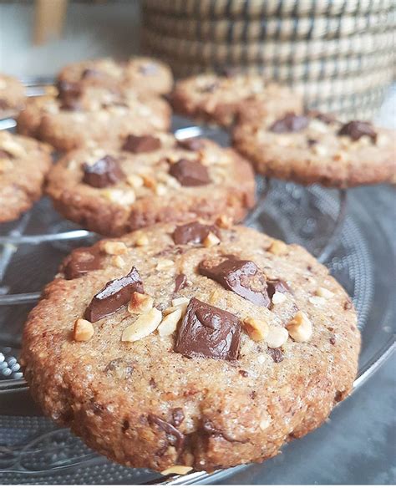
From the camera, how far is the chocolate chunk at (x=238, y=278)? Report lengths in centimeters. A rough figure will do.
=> 20 centimeters.
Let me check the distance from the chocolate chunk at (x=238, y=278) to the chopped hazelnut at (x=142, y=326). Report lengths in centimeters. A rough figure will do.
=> 3 centimeters.
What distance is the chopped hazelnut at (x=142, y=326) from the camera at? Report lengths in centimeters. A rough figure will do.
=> 19 centimeters.
